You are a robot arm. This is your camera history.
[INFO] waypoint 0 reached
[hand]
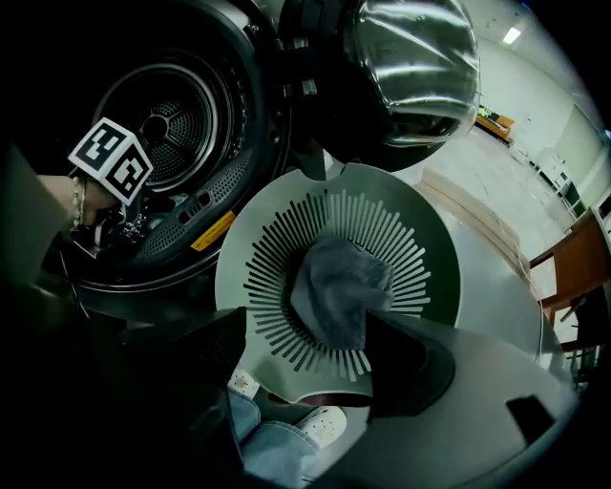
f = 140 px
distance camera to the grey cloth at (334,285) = 11.1 inches.
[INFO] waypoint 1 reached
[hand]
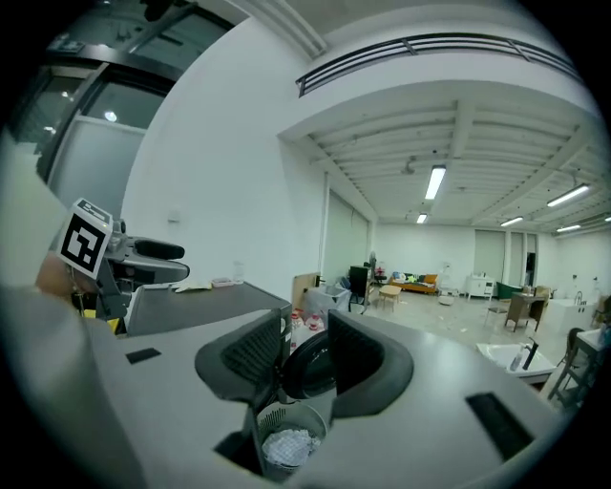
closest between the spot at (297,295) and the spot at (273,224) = The spot at (273,224).
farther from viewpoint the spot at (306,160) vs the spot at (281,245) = The spot at (306,160).
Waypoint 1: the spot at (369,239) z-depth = 203.9 inches.
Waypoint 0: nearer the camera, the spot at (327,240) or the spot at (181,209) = The spot at (181,209).
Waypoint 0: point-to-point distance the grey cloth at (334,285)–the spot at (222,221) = 9.8 inches.
